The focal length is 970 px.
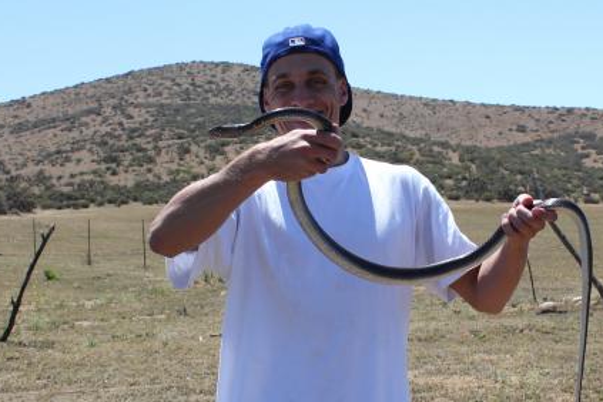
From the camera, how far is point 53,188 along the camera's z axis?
2467 inches

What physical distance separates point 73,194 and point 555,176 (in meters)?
31.3

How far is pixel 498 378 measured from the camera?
11995 mm

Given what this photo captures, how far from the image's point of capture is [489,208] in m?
48.4

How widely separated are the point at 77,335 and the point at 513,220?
15.3 meters

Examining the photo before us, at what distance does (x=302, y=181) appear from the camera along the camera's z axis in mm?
2662

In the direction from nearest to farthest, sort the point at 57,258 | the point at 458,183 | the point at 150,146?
the point at 57,258, the point at 458,183, the point at 150,146

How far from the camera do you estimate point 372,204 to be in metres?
2.69

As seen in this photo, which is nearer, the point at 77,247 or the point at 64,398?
the point at 64,398

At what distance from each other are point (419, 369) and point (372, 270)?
1075 cm

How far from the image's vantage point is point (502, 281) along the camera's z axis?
276cm

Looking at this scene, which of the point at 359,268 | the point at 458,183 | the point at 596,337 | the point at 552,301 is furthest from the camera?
the point at 458,183

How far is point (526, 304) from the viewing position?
19723mm

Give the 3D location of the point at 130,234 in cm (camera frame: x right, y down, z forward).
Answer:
(-728, 145, 4185)

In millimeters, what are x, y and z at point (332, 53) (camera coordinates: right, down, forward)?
(88, -408, 2707)

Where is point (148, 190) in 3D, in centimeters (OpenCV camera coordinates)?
(-918, -62, 5930)

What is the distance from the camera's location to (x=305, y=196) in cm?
266

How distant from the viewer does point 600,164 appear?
238ft

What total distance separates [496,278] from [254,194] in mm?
746

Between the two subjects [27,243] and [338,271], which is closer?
[338,271]

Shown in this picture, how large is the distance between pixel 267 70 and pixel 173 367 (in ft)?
37.0

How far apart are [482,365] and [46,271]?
1566 cm
